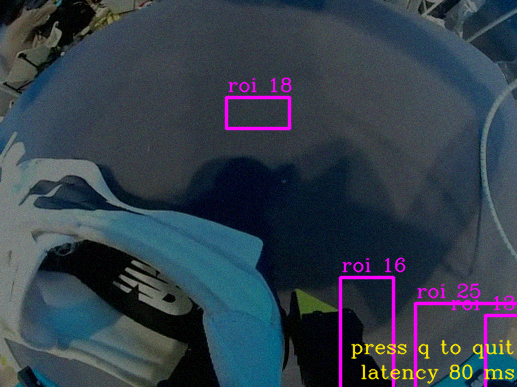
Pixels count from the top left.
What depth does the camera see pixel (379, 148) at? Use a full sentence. From the lens, pixel (379, 148) is about 0.166 meters away.
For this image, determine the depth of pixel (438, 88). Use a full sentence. The camera sees pixel (438, 88) at a depth of 0.171 meters.
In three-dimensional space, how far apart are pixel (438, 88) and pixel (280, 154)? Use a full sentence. The distance separating pixel (438, 88) and pixel (280, 154) is roughly 0.233 meters.
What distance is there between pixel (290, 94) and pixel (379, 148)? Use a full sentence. The 3D distance between pixel (290, 94) and pixel (379, 148) comes to 0.093 meters.
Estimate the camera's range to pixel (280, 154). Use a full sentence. Pixel (280, 154) sits 0.165 meters from the camera.
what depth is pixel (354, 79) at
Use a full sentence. Measured from the camera, pixel (354, 79) is 0.170 meters away.
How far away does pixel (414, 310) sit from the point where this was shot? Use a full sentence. The estimated depth of pixel (414, 310) from the camera is 0.156 meters.
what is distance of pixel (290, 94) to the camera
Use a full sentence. From the lens, pixel (290, 94) is about 0.168 meters away.
